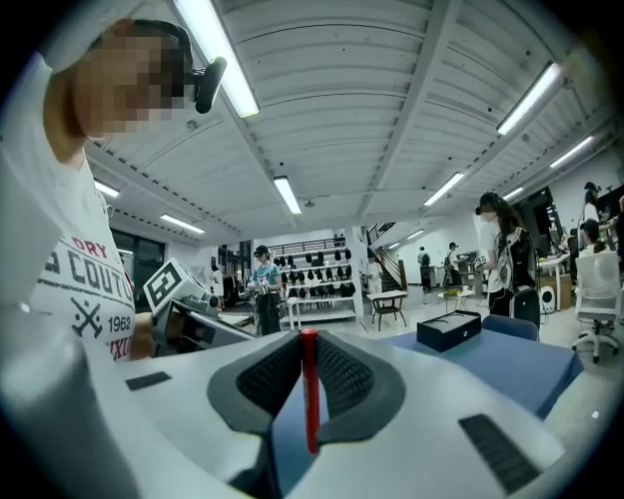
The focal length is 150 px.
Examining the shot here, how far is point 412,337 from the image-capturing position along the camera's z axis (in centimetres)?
51.2

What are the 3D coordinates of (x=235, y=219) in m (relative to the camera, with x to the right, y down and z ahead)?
(-1.938, -0.773, 3.529)

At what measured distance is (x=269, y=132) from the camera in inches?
60.36

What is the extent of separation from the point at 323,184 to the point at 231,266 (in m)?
4.343

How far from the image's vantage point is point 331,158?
2.091 metres

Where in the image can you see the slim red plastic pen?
(309, 388)

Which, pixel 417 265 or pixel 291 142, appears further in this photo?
pixel 417 265

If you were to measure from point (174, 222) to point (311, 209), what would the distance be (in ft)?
9.883

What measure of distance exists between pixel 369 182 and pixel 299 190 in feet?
4.617

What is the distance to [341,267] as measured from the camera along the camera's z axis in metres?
3.527

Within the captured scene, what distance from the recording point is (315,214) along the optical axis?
386.1cm

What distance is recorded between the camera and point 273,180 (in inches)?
88.96

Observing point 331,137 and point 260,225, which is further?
point 260,225

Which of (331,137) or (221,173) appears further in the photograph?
(221,173)

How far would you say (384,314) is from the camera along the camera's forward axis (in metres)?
3.387

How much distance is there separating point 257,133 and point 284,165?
26.36 inches

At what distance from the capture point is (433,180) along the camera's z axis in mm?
2586

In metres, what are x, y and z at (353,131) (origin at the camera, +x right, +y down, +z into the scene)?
(0.537, -1.528, 1.619)
